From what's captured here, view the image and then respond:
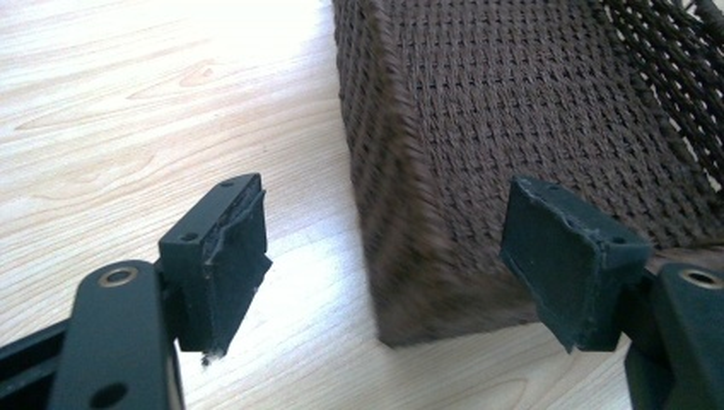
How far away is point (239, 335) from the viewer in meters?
0.211

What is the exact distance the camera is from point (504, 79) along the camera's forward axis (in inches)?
11.58

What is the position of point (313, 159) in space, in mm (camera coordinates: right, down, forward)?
(-35, -32, 265)

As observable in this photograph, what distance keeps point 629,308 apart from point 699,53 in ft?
0.916

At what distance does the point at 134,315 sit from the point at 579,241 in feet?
0.282

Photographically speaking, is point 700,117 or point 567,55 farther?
point 567,55

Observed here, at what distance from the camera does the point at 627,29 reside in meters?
0.306

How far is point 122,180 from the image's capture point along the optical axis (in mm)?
248

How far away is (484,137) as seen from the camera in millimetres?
268

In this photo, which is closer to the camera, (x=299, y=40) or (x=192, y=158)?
(x=192, y=158)

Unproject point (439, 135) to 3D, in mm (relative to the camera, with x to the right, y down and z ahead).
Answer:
(56, -50, 267)

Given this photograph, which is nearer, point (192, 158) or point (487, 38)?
point (192, 158)

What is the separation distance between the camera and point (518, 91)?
0.289m

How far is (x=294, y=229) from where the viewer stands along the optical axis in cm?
24.1

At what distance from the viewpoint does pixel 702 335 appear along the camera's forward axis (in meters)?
0.056

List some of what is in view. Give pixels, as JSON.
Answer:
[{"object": "basket", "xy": [410, 257]}]

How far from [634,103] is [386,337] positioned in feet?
0.853

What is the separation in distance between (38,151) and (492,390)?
1.090 ft
